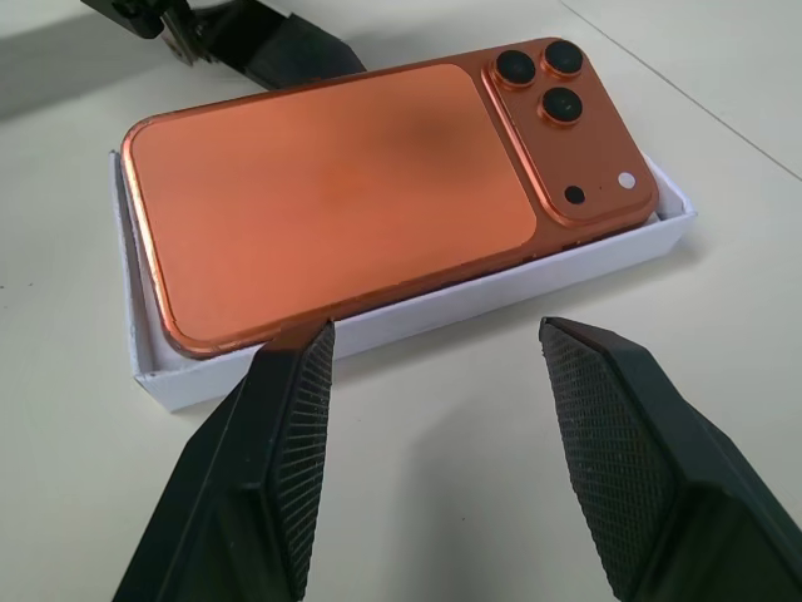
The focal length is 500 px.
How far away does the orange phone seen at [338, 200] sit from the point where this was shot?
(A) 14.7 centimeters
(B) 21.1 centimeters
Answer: A
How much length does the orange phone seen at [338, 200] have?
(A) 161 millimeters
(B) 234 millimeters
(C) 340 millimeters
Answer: A
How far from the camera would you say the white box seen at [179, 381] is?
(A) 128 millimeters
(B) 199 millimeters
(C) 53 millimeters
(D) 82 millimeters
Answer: A
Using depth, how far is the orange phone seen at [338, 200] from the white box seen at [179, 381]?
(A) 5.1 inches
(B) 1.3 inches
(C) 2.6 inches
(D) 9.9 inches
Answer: C
